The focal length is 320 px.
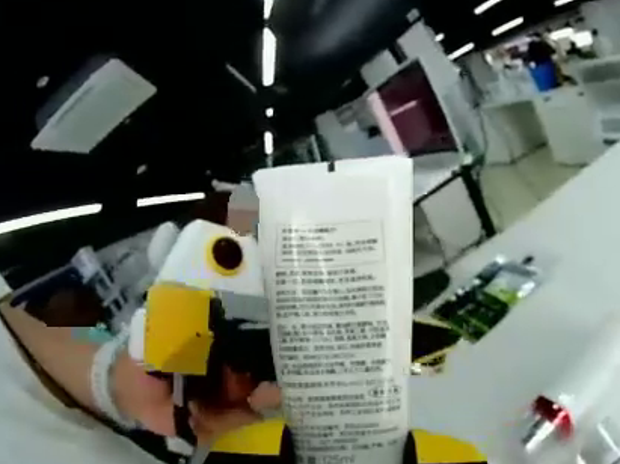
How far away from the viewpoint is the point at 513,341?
11.34 inches

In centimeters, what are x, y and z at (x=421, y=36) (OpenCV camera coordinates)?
(136.1, -269.8, 353.8)

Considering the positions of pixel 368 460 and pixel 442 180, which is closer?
pixel 368 460

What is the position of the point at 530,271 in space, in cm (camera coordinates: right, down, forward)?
(30.5, 4.6, 36.8)

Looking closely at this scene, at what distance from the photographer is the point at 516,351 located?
272mm

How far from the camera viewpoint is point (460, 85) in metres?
3.480

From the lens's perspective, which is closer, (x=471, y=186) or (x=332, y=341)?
(x=332, y=341)

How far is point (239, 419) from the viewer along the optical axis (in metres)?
0.165

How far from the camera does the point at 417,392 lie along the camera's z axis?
315 millimetres

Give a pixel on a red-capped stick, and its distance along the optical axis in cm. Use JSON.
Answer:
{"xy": [580, 387], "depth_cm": 15.7}

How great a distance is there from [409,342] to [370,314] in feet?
0.057

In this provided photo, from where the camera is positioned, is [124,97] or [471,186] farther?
[124,97]

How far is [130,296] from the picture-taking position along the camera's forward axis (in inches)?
151.40

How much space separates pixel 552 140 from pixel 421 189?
254.7 centimetres

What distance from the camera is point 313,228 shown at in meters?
0.110

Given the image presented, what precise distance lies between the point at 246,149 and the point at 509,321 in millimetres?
4260

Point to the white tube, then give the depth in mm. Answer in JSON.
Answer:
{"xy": [334, 357], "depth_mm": 94}

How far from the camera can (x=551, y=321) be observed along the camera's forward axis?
0.898 feet

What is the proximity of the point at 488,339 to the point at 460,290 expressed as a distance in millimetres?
129
